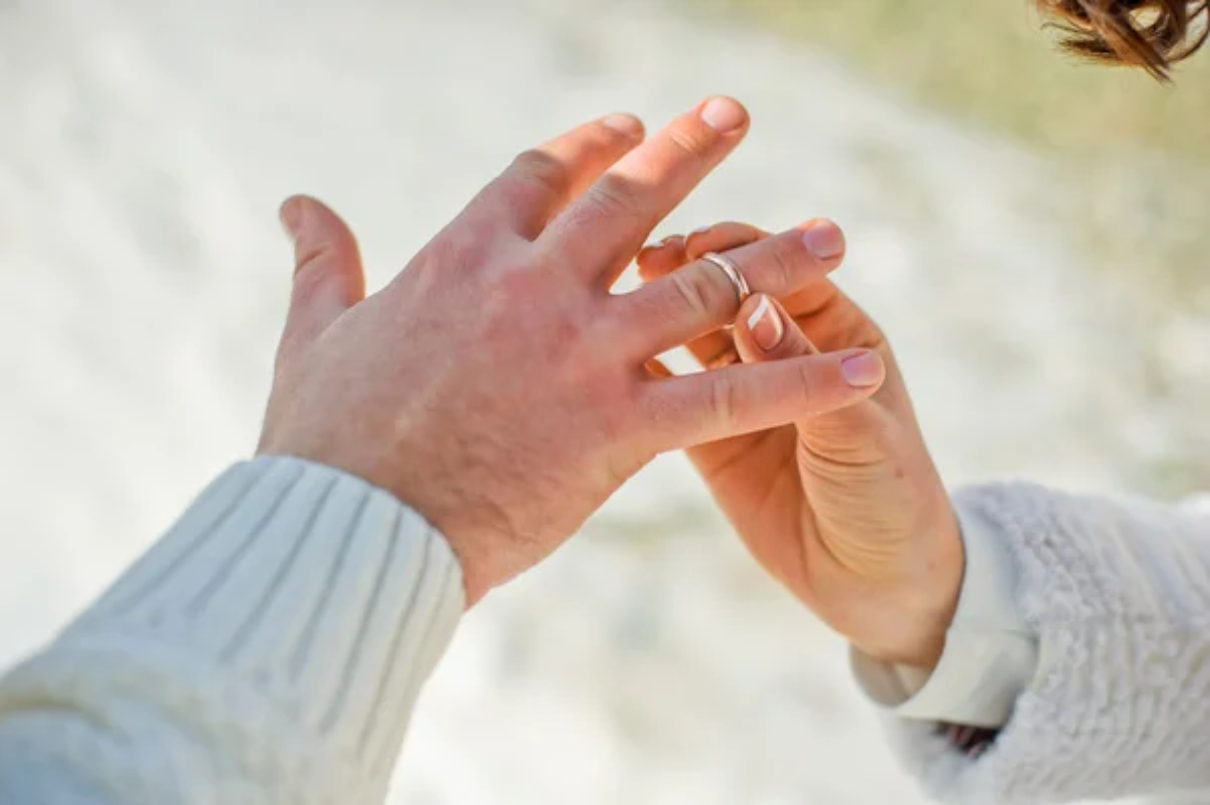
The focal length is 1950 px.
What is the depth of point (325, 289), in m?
0.718
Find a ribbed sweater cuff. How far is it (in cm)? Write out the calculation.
Location: (297, 600)
Edge pixels: (144, 559), (446, 640)
Apparent size = sqrt((446 - 144)**2 + (640 - 559)**2) = 313 px
Real size ~ 9.3 cm
Depth = focal length * real size / apparent size = 1950 * 9.3 / 313 = 57.9 cm
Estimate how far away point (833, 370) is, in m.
0.676
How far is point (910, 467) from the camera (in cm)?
78.0
